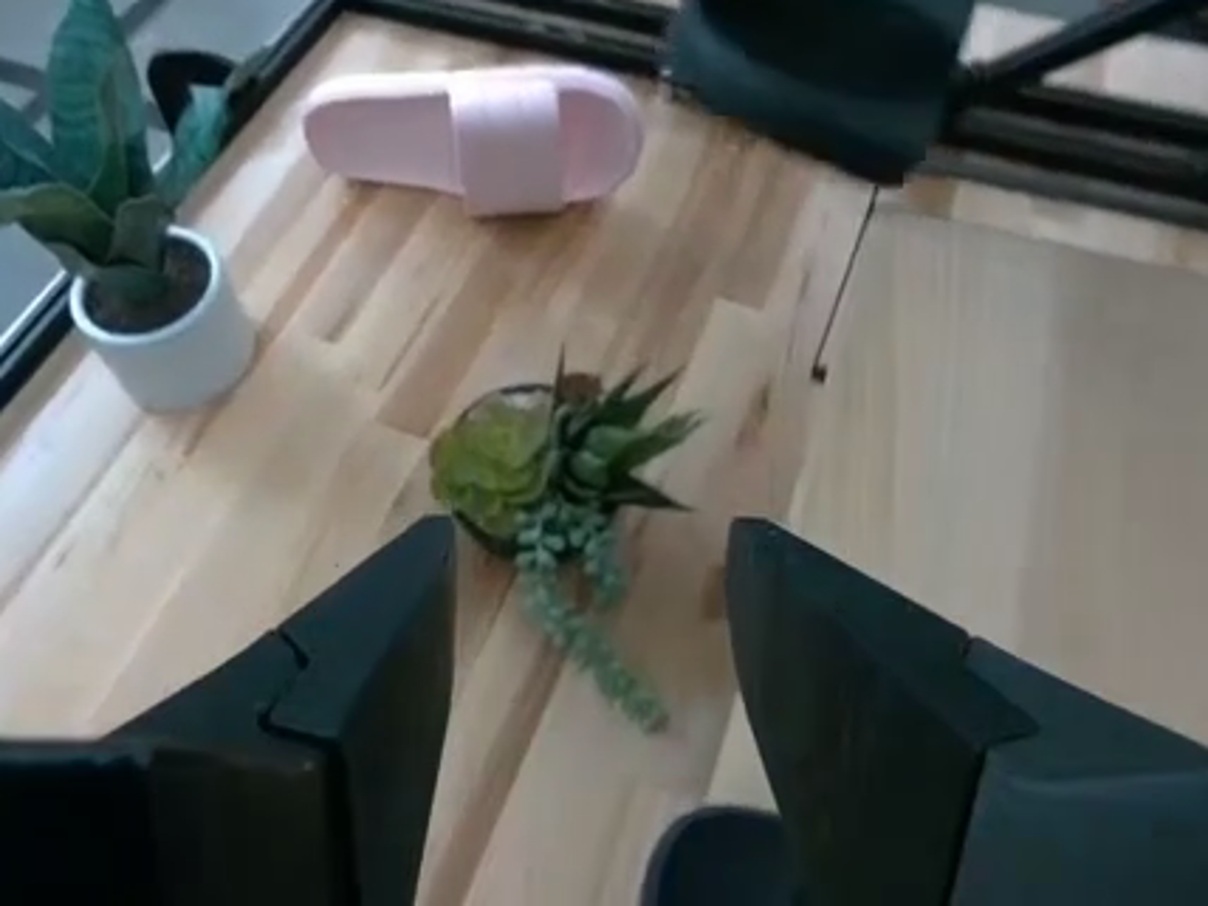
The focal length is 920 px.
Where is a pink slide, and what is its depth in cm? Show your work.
Pixel: (503, 134)
Opposite edges: (471, 71), (478, 215)
Apparent span = √((478 - 471)² + (215 - 71)²) = 144 px
Real span ≈ 9.9 cm
Depth = focal length · real span / apparent span = 920 · 9.9 / 144 = 63.2 cm
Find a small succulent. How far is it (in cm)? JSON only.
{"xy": [71, 187], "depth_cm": 44.1}
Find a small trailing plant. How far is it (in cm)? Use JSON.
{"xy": [540, 455], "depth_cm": 47.8}
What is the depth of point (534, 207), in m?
0.662
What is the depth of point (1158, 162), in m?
0.660
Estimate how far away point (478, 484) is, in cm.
47.6
